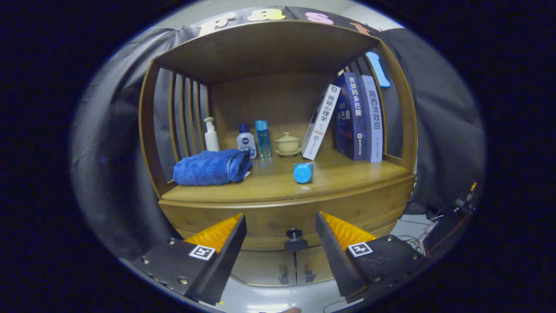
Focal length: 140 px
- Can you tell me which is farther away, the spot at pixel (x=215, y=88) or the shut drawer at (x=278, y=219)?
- The spot at pixel (x=215, y=88)
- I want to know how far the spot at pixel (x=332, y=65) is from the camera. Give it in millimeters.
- 370 millimeters
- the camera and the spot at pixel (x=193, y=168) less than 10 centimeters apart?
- No
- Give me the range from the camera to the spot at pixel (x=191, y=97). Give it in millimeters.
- 340 millimeters
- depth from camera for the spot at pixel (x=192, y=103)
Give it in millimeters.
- 349 millimeters
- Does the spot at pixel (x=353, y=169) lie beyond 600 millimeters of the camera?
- No
